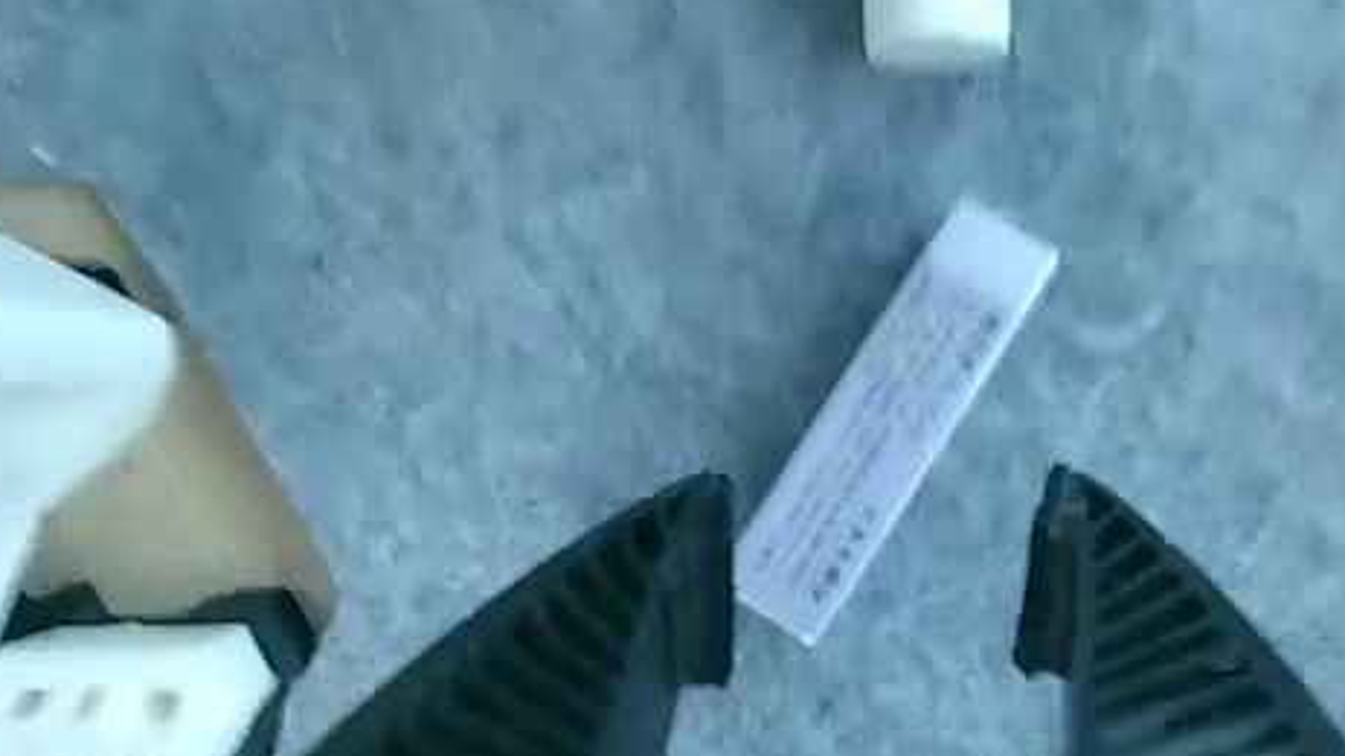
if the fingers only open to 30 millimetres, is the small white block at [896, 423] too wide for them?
nope

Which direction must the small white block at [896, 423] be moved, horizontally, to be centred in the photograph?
left

